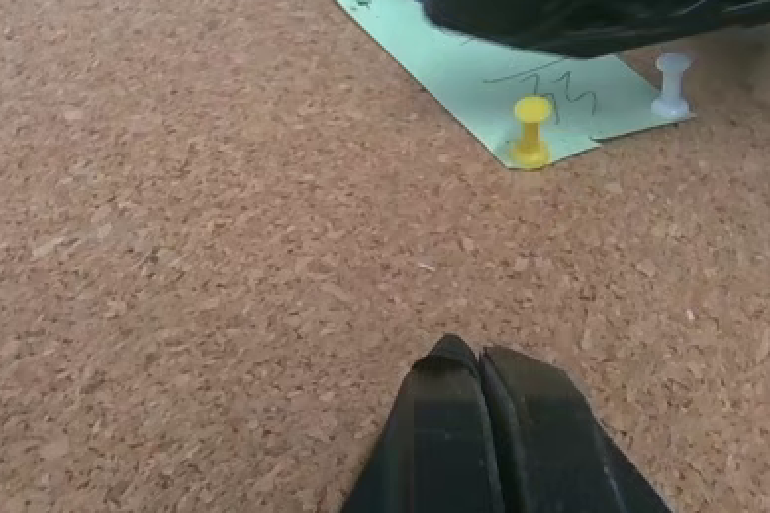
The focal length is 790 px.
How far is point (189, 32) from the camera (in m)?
0.168
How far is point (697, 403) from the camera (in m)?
0.113
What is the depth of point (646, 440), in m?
0.108
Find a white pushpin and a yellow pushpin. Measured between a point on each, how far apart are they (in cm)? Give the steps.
White pushpin: at (675, 80), depth ≈ 15.9 cm
Yellow pushpin: at (533, 123), depth ≈ 14.3 cm
Difference in the image plane ≈ 3.4 cm
Depth difference = 15.9 - 14.3 = 1.6 cm
Straight-line distance = sqrt(difference in the image plane^2 + depth difference^2) = sqrt(3.4^2 + 1.6^2) = 3.8 cm
